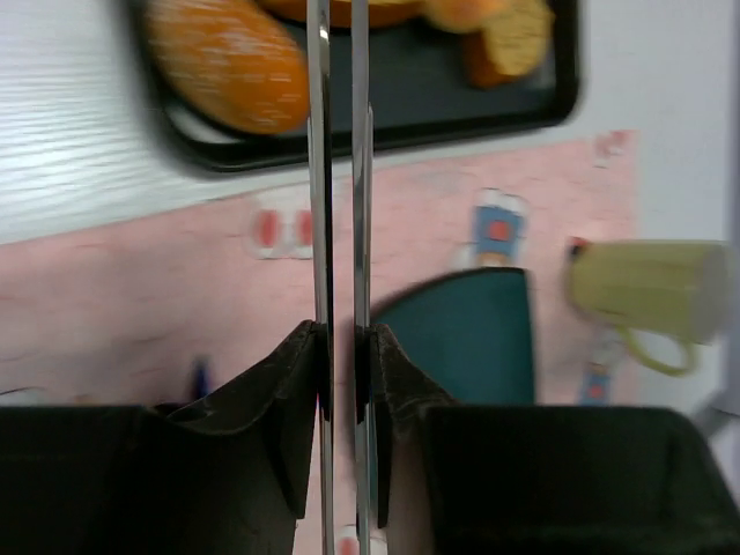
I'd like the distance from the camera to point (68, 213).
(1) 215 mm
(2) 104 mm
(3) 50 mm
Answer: 1
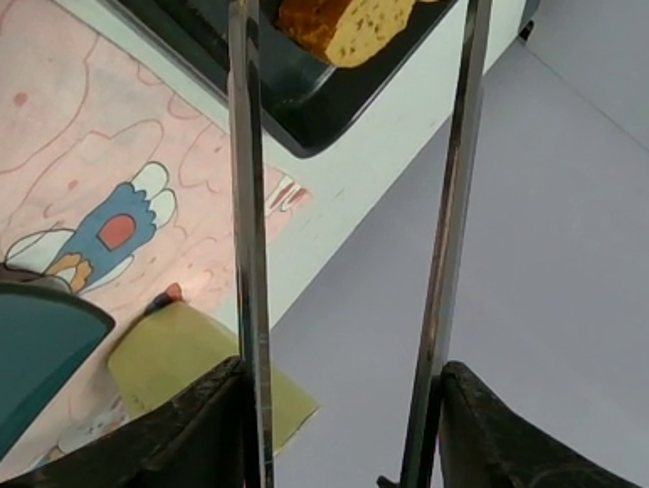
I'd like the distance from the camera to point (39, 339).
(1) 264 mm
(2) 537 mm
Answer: 1
